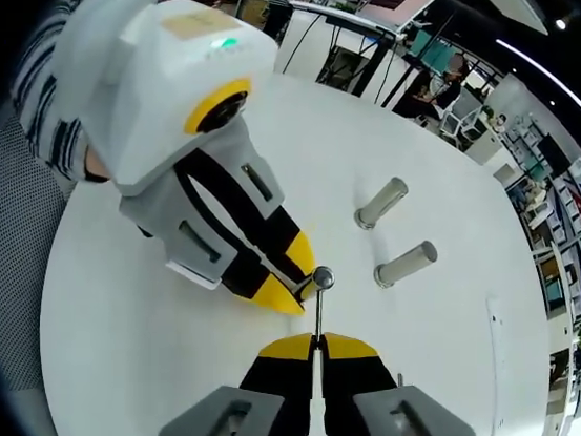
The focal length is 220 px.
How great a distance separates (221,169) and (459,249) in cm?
34.2

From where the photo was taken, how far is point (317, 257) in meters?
0.19

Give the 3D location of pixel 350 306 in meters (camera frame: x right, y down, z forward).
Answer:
(0.052, 0.076, 0.177)

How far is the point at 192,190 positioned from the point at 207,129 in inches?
1.80

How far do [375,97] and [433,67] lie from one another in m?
0.69

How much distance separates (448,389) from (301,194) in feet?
0.93

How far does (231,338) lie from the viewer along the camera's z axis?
13.9cm

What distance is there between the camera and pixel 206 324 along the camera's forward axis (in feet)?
0.46

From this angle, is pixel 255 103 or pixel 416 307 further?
pixel 255 103

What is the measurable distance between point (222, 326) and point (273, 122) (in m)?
0.25

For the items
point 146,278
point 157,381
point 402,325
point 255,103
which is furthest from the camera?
point 255,103

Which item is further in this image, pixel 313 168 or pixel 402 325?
pixel 313 168

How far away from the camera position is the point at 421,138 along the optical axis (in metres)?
0.43

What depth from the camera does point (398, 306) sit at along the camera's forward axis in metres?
0.19

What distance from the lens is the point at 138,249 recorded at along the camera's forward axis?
0.15m

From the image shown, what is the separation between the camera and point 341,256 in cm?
20.1

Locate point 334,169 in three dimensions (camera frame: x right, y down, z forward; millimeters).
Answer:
(53, -59, 262)

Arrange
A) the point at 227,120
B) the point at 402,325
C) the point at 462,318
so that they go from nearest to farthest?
the point at 227,120
the point at 402,325
the point at 462,318

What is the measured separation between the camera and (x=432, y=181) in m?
0.34

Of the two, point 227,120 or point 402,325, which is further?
point 402,325

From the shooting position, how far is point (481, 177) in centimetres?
50.5

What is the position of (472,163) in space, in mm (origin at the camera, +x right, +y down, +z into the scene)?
(580, -194, 527)

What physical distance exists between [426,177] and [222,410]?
413 millimetres
